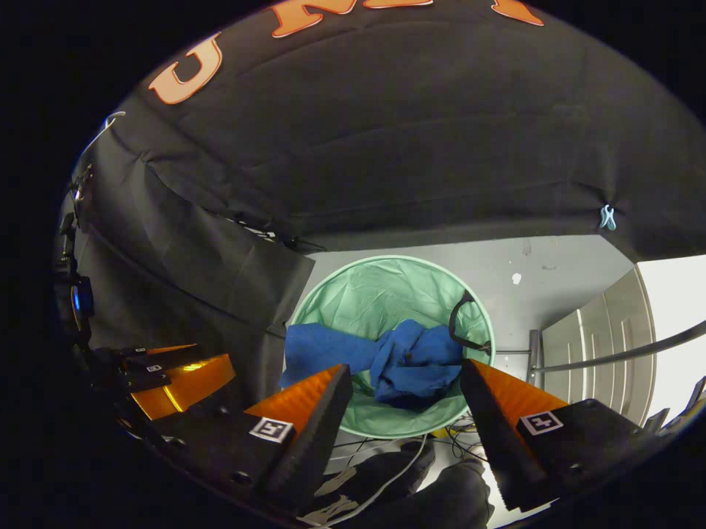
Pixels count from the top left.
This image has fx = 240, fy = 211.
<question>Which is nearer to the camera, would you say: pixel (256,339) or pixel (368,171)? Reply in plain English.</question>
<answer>pixel (368,171)</answer>
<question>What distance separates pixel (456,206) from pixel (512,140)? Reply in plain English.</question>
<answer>About 13.8 inches apart.</answer>
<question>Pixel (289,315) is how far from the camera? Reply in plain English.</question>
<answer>Depth: 47.4 inches.</answer>
